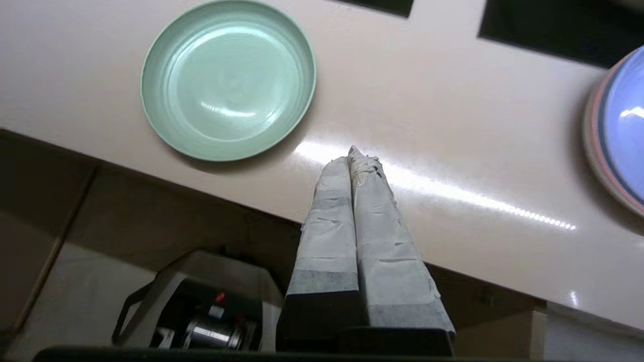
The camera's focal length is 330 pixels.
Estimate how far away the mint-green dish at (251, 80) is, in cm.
36.6
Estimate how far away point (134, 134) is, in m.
0.37
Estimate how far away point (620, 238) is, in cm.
33.6
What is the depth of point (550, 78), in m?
0.36
